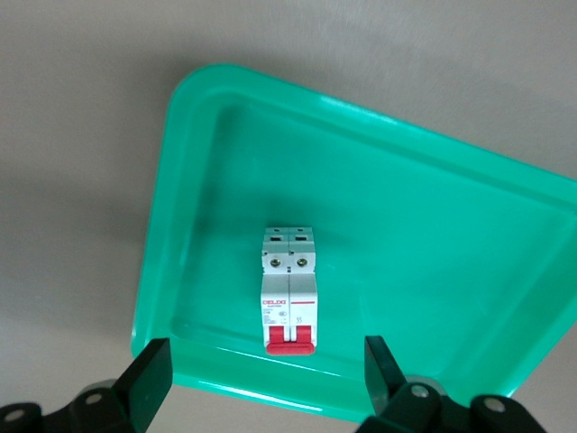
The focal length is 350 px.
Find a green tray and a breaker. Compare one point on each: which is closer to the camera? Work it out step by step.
Green tray: pixel (445, 238), depth ≈ 27.3 cm
Breaker: pixel (289, 301), depth ≈ 22.0 cm
Depths: 22.0 < 27.3
Closer to the camera: breaker
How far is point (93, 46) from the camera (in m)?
0.22
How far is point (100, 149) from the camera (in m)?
0.24
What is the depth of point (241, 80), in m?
0.20
